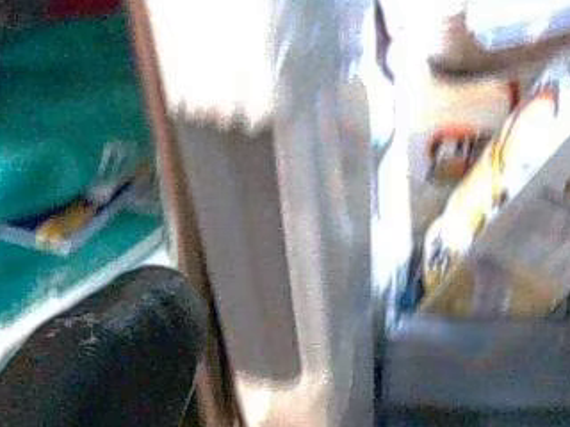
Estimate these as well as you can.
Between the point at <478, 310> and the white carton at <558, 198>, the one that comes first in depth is the white carton at <558, 198>.
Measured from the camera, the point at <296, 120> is seventeen centimetres away.
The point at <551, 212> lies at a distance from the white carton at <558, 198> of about one centimetre.
